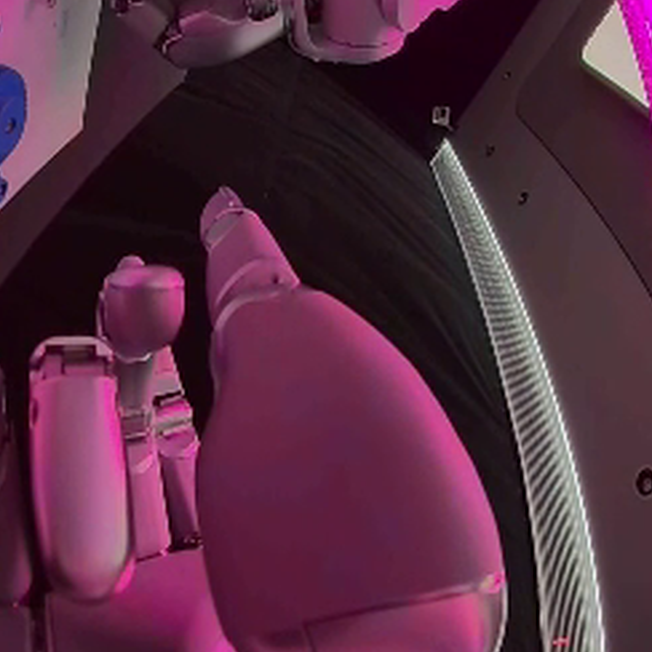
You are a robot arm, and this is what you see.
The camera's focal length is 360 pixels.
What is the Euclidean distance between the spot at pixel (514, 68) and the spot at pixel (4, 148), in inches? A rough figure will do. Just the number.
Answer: 130
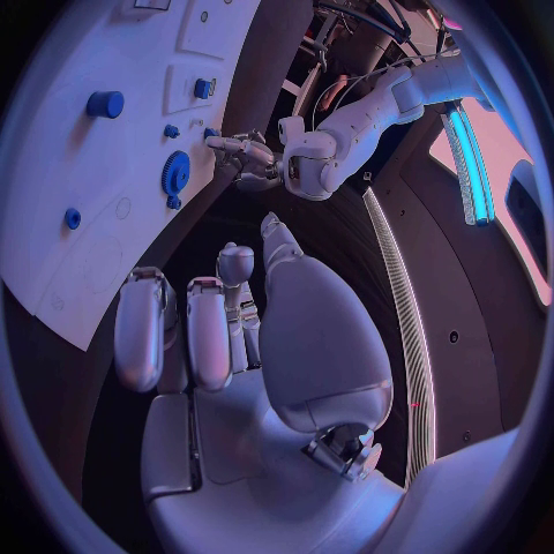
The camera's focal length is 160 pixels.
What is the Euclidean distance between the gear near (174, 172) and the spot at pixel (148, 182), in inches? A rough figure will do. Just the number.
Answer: 2
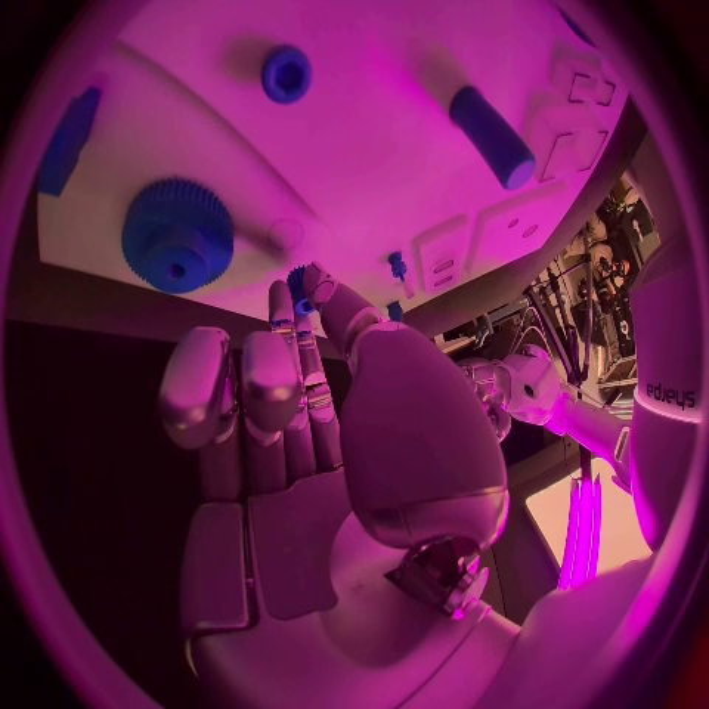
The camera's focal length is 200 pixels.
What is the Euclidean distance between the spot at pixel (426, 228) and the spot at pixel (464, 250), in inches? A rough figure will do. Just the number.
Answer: 3
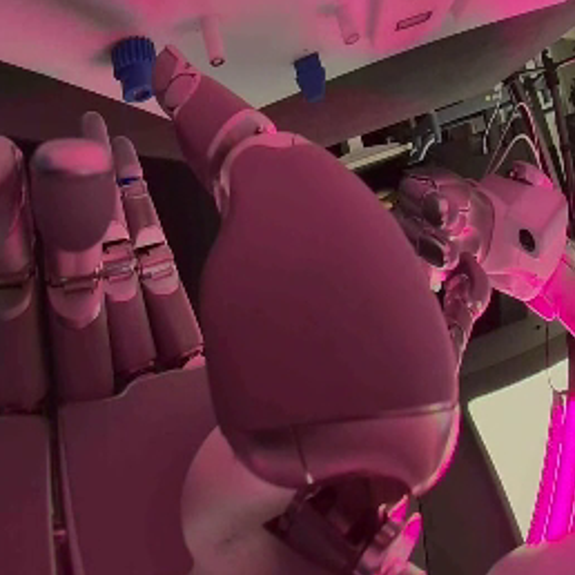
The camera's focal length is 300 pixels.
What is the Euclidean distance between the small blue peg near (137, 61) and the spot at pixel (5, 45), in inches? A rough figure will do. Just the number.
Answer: 2
